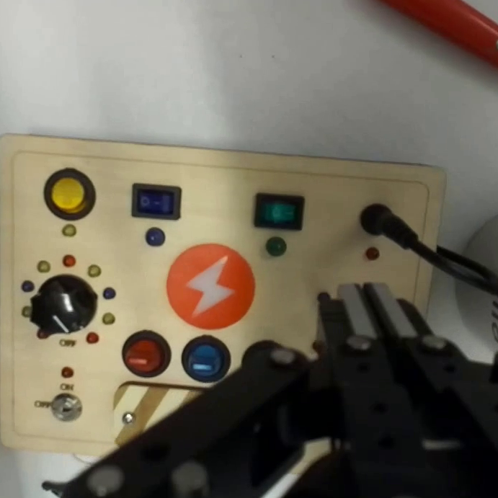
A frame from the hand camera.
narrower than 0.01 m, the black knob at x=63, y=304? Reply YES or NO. NO.
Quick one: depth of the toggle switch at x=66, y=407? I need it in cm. ~24.9 cm.
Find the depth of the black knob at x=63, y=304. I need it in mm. ~229 mm.
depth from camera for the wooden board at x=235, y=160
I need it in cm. ~22.5 cm.
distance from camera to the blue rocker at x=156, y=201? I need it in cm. ~22.9 cm.
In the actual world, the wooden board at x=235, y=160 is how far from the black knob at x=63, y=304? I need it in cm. ~9.7 cm.
